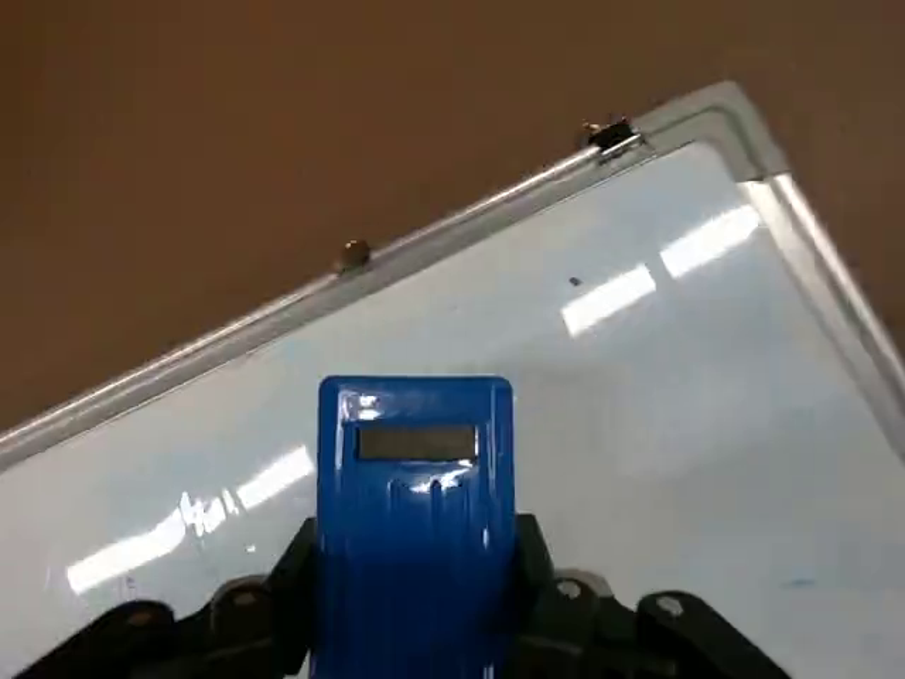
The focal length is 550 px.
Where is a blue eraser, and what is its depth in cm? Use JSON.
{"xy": [413, 511], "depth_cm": 13.0}
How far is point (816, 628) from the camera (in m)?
0.20
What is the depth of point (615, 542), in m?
0.21
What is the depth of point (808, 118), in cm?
23.2
